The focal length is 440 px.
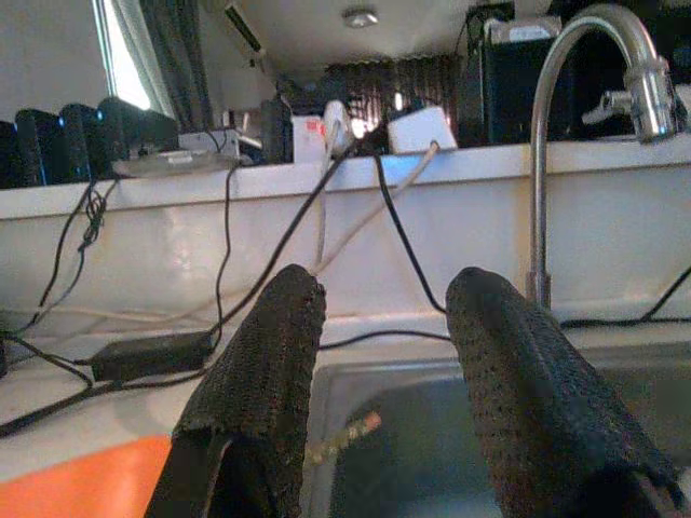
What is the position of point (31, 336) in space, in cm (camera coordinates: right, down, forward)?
(-42.0, 10.0, 57.5)

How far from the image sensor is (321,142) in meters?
0.569

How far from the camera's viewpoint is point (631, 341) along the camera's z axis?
0.513m

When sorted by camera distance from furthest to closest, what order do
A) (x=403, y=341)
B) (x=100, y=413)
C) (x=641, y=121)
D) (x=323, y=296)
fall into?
(x=403, y=341)
(x=100, y=413)
(x=641, y=121)
(x=323, y=296)

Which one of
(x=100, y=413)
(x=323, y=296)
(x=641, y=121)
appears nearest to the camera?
(x=323, y=296)

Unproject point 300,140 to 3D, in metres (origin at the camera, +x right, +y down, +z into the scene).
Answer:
(-0.064, -0.157, 0.575)

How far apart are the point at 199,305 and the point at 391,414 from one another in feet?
0.927

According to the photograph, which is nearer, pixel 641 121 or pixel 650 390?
pixel 641 121

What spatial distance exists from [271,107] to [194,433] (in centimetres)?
57.2

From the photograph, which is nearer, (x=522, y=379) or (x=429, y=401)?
(x=522, y=379)

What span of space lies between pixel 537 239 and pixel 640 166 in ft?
0.518

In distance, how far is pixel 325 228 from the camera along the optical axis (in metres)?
0.539

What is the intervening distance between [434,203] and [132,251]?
39.2cm

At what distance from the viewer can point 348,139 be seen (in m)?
0.526

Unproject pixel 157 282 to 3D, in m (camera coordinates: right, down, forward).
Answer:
(-0.252, 0.029, 0.572)

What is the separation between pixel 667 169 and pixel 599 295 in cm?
16.9

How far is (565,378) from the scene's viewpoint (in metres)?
0.063

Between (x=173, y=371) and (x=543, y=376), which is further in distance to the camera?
(x=173, y=371)

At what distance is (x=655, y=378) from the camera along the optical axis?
46.0 centimetres

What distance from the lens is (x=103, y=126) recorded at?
582mm

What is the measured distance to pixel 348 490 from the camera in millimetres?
355

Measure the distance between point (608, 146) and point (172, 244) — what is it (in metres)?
0.539

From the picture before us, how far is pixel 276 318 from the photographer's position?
0.078 meters
